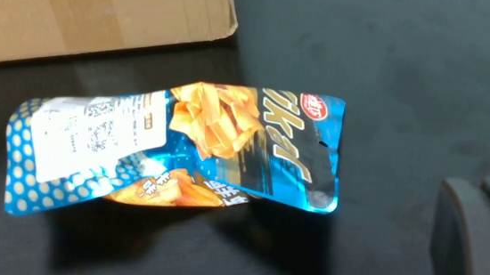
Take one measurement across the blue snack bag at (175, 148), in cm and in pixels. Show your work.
Physical size: about 21.7 cm
Endpoints: (7, 149), (338, 148)
Apparent size = sqrt((338 - 7)^2 + (149 - 148)^2) = 331 px
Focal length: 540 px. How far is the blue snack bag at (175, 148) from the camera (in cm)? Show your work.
Depth = focal length * physical size / apparent size = 540 * 21.7 / 331 = 35.4 cm
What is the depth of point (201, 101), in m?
0.35
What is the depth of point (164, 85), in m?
0.45
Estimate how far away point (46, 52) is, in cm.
48.0
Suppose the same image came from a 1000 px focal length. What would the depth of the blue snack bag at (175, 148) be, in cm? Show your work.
Depth = focal length * physical size / apparent size = 1000 * 21.7 / 331 = 65.6 cm
